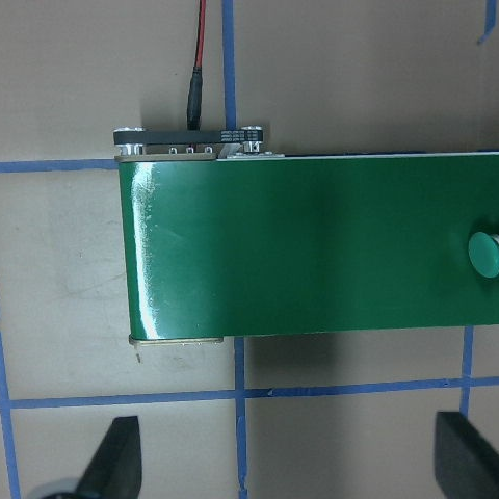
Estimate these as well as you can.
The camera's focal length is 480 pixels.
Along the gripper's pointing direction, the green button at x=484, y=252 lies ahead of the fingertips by 245 mm.
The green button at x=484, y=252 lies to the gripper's right.
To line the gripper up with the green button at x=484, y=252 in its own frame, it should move 183 mm to the right and 30 mm up.
